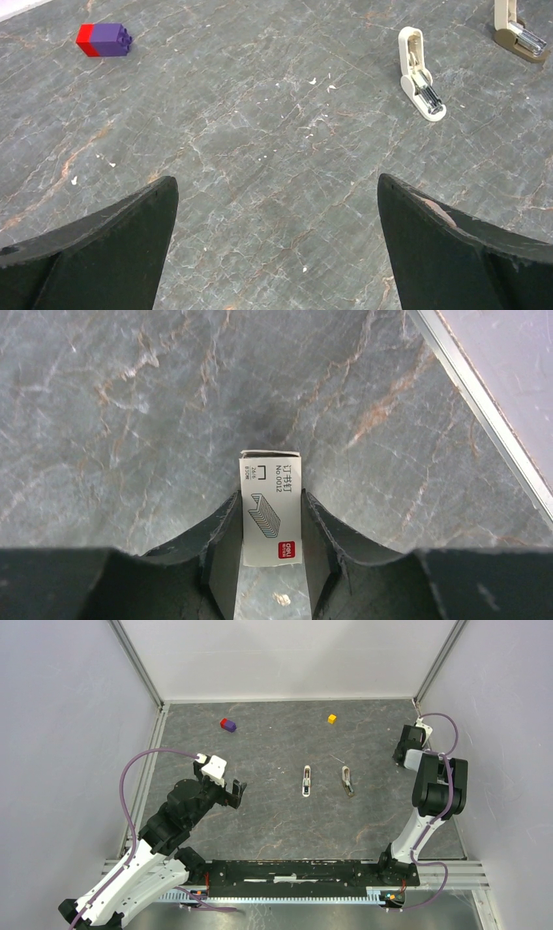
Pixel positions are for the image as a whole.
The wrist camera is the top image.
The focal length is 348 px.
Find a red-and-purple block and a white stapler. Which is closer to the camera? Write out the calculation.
Red-and-purple block: at (104, 39), depth ~ 45.7 cm
White stapler: at (419, 75), depth ~ 41.2 cm
Comparison: 41.2 < 45.7
Answer: white stapler
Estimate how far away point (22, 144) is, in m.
0.434
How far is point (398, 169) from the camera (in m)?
0.388
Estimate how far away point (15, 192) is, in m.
0.407
